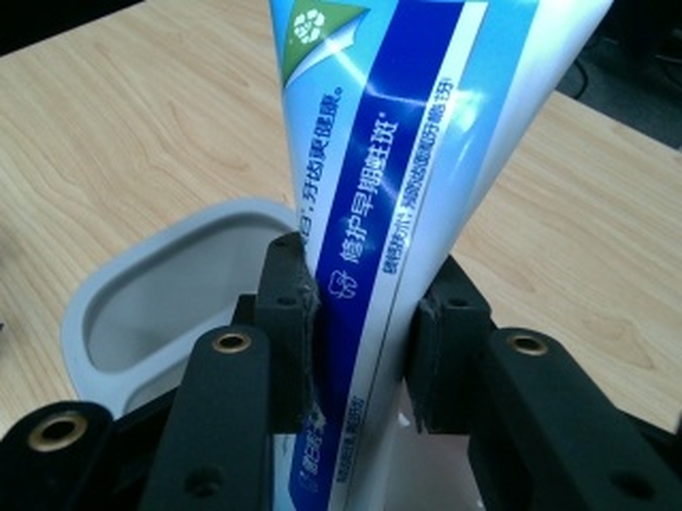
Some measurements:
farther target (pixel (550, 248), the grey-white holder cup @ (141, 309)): pixel (550, 248)
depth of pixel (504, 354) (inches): 3
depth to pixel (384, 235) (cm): 7
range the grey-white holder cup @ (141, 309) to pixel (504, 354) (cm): 10
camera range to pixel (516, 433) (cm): 6
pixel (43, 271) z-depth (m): 0.25
